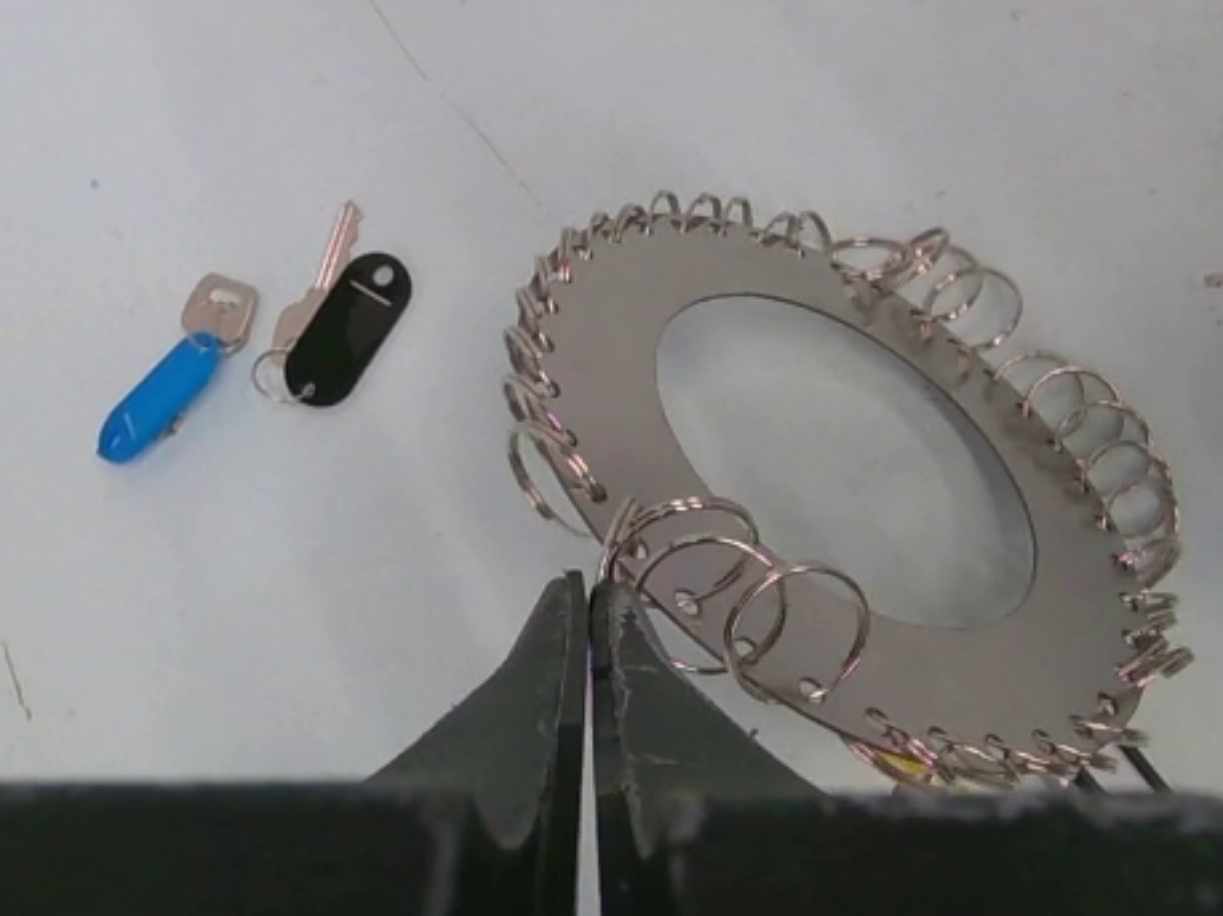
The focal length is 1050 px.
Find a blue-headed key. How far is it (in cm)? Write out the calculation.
Pixel: (222, 303)
Endpoints: (121, 461), (241, 284)
Apparent size = sqrt((241 - 121)**2 + (461 - 284)**2) = 214 px
Actual size ~ 6.2 cm
Depth = focal length * actual size / apparent size = 1050 * 6.2 / 214 = 30.4 cm
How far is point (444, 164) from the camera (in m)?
0.304
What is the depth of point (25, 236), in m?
0.336
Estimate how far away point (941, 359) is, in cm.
25.2
